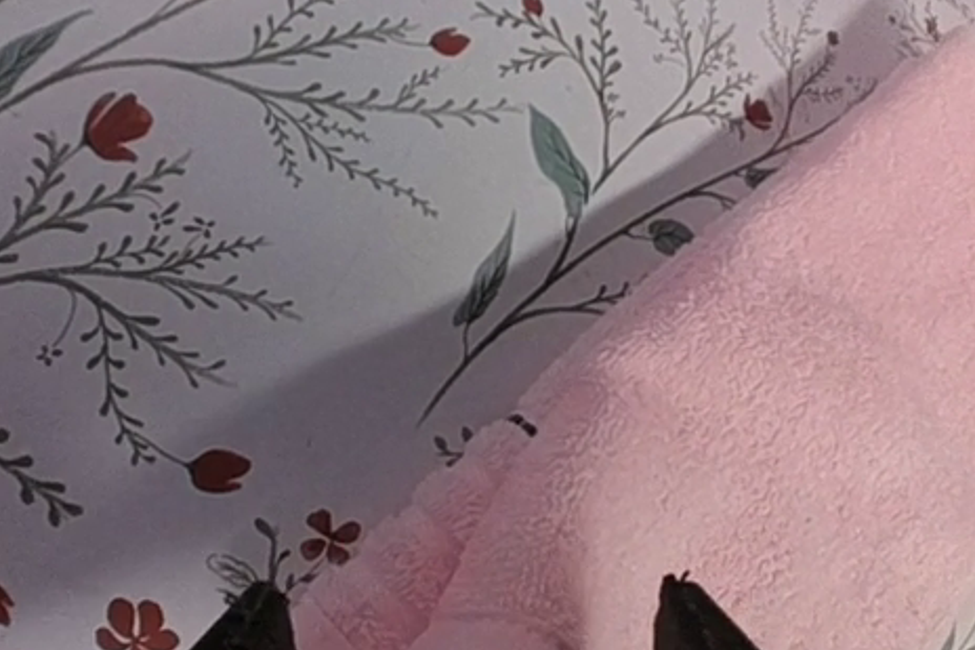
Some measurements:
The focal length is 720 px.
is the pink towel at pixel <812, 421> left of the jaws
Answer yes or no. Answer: no
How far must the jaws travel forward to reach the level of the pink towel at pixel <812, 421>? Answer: It's 6.4 centimetres.
